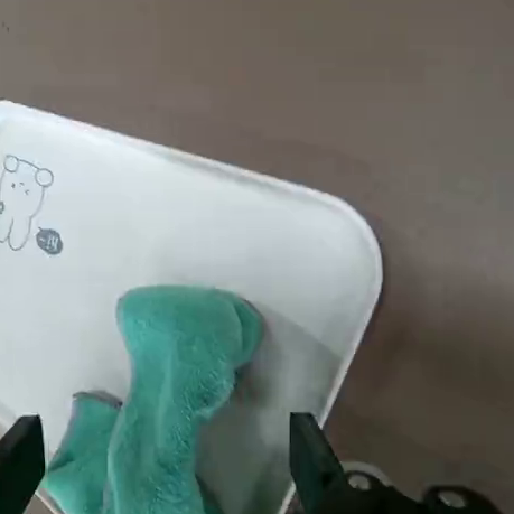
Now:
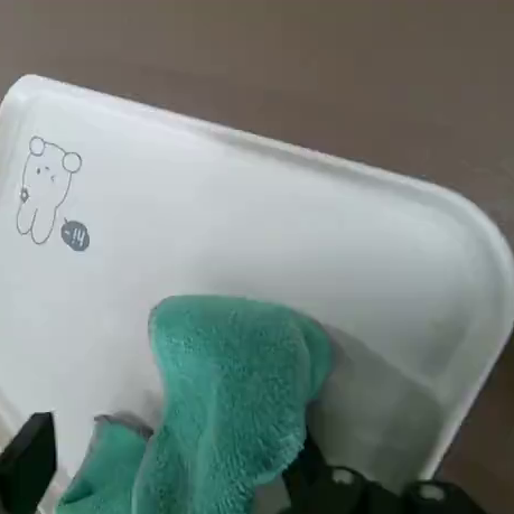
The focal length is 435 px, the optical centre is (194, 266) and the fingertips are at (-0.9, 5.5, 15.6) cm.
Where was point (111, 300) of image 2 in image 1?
[82, 294]
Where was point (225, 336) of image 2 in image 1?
[175, 313]
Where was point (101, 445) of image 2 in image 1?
[79, 418]
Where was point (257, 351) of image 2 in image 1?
[199, 322]
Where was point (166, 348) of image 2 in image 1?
[132, 330]
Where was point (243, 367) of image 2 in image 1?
[190, 336]
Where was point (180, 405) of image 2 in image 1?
[143, 376]
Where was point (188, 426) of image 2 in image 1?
[150, 390]
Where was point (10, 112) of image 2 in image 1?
out of view
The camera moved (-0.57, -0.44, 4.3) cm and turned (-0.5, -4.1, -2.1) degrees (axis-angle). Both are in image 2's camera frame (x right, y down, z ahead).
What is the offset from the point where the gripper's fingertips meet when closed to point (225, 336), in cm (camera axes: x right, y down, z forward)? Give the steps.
Match in image 1: (175, 313)
Lens distortion: small
With the camera's turn undone = (175, 313) rotated by (0.5, 4.1, 2.1) degrees = (205, 309)
Shift in y = 309 − 336 = -27 px
Pixels from centre = 309 − 266 = 43 px
Depth = (focal length × move down − pixels from centre × move ahead) ÷ shift = (435 × (-0.44) − 43 × 4.3) ÷ (-27) = (-191.4 − 184.9) ÷ (-27) = -376.3 ÷ (-27) = 13.9 cm
Right of the camera = (x − centre x) × depth ÷ focal length = (225 − 194) × 13.9 ÷ 435 = 1.0 cm
Down from the camera = (y − centre y) × depth ÷ focal length = (336 − 266) × 13.9 ÷ 435 = 2.2 cm
From the fingertips = (right, down, depth) − fingertips = (1.0, 2.2, 13.9) − (-0.9, 5.5, 15.6) = (1.9, -3.3, -1.7) cm
Would the fingertips close on that exact spot? no
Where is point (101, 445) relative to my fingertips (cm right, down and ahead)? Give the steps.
Match in image 1: (79, 418)
Lens distortion: small
With the camera's turn undone = (79, 418) rotated by (0.5, 4.1, 2.1) degrees = (107, 408)
Shift in y = 408 − 445 = -37 px
Pixels from centre = 408 − 266 = 142 px
Depth = (focal length × move down − pixels from centre × move ahead) ÷ shift = (435 × (-0.44) − 142 × 4.3) ÷ (-37) = (-191.4 − 610.6) ÷ (-37) = -802 ÷ (-37) = 21.7 cm
Right of the camera = (x − centre x) × depth ÷ focal length = (101 − 194) × 21.7 ÷ 435 = -4.6 cm
Down from the camera = (y − centre y) × depth ÷ focal length = (445 − 266) × 21.7 ÷ 435 = 8.9 cm
From the fingertips = (right, down, depth) − fingertips = (-4.6, 8.9, 21.7) − (-0.9, 5.5, 15.6) = (-3.7, 3.4, 6.1) cm
Would the fingertips close on that exact spot? no
